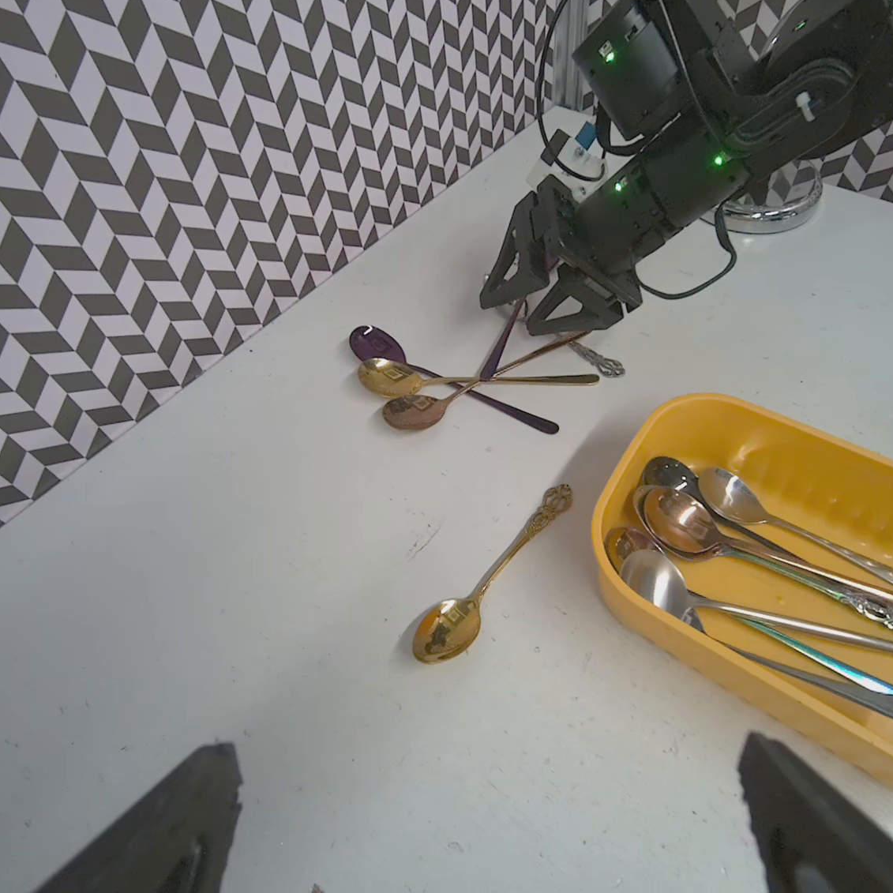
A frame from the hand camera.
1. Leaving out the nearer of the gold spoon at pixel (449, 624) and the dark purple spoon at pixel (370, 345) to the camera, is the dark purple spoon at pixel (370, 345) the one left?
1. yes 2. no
1.
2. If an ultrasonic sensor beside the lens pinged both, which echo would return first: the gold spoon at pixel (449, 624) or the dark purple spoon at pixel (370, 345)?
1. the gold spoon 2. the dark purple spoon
1.
